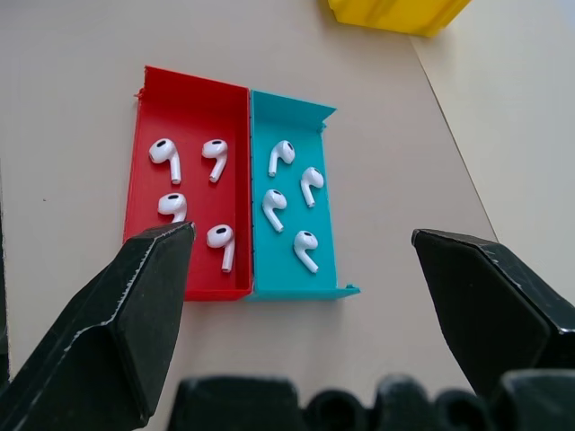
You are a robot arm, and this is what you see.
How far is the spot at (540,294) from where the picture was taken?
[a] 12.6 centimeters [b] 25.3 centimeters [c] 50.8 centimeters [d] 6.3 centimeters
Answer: d
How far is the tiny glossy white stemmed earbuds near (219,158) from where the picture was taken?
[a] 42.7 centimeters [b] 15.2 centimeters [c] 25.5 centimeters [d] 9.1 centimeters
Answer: c
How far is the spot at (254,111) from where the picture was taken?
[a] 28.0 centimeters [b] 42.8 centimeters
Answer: a
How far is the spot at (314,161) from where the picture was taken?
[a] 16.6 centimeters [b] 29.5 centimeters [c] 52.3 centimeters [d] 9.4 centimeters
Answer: b
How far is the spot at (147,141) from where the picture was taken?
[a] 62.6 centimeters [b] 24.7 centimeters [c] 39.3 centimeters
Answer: b
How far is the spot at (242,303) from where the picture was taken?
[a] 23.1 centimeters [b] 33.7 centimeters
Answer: a
